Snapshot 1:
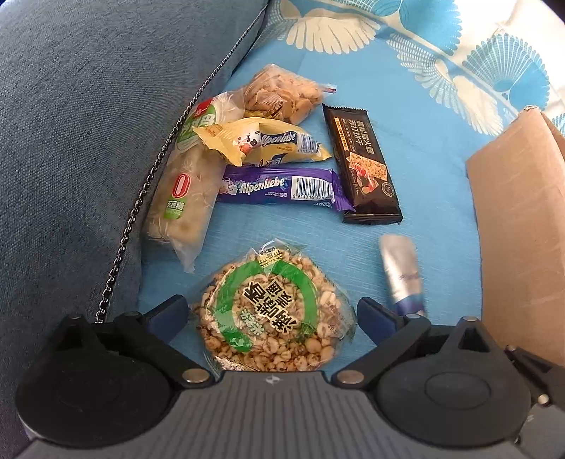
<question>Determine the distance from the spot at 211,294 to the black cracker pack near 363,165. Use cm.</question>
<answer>About 15.7 cm.</answer>
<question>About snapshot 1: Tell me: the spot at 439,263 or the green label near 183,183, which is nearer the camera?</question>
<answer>The green label near 183,183.</answer>
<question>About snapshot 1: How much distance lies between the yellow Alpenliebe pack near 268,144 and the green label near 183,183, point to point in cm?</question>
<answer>About 6.3 cm.</answer>
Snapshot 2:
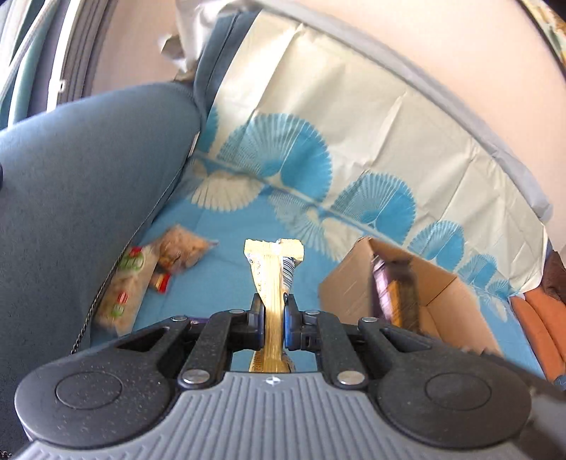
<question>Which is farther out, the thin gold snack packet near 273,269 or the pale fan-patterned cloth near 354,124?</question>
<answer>The pale fan-patterned cloth.</answer>
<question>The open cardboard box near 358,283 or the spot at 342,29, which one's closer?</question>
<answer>The open cardboard box near 358,283.</answer>
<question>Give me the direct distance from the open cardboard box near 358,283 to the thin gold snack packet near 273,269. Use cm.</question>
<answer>About 23.8 cm.</answer>
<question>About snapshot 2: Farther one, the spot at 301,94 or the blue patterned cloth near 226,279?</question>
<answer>The spot at 301,94.</answer>
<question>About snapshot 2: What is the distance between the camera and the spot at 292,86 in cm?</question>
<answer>About 51.3 cm.</answer>
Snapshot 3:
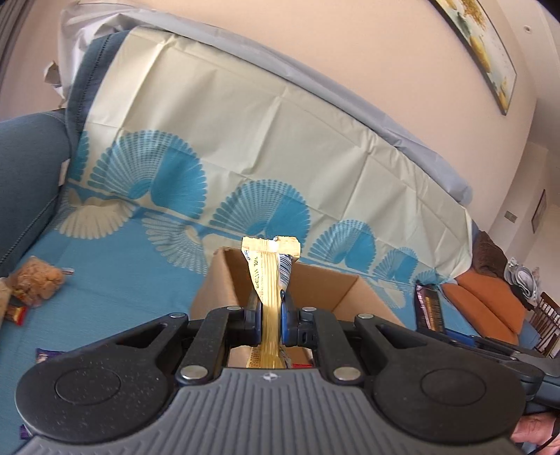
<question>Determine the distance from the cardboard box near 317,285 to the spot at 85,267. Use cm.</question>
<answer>About 39.3 cm.</answer>
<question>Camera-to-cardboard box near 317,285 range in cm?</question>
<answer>About 44.5 cm.</answer>
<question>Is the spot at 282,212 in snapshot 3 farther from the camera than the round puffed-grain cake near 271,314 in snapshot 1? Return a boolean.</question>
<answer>True</answer>
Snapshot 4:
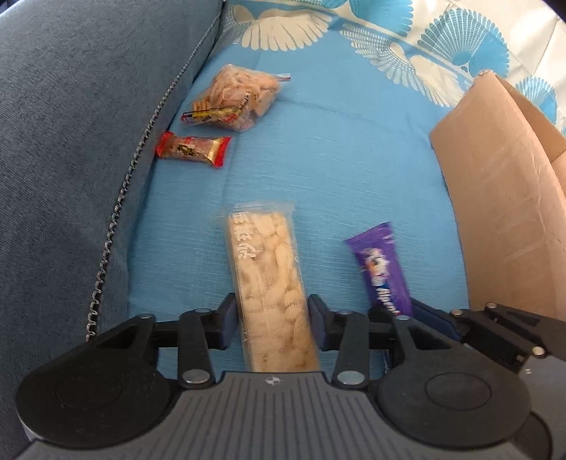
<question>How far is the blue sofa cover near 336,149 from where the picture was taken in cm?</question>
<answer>About 24.3 cm.</answer>
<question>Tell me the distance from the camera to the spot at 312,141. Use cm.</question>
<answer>About 24.1 cm.</answer>
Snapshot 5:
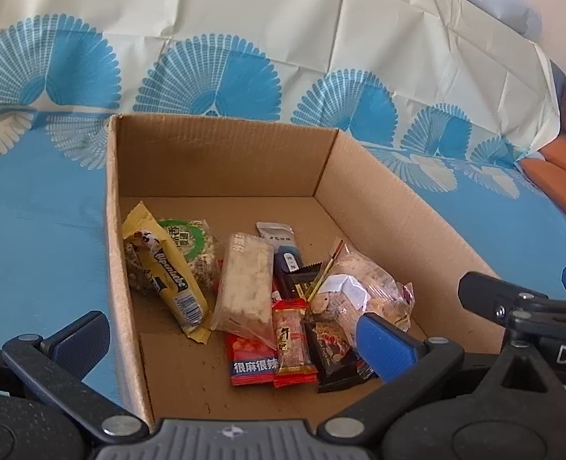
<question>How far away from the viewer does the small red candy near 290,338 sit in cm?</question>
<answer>About 27.6 cm.</answer>
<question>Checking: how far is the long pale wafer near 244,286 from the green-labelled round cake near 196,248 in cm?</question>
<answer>About 6.4 cm.</answer>
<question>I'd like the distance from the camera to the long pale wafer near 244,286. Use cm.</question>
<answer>About 30.0 cm.</answer>
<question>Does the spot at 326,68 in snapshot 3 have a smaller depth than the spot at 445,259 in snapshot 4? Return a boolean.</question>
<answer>False</answer>
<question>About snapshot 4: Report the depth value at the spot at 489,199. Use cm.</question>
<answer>About 18.7 cm.</answer>
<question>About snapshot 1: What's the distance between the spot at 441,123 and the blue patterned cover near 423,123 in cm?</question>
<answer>About 4.0 cm.</answer>
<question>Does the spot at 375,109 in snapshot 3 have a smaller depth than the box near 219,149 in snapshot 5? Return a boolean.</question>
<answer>False</answer>
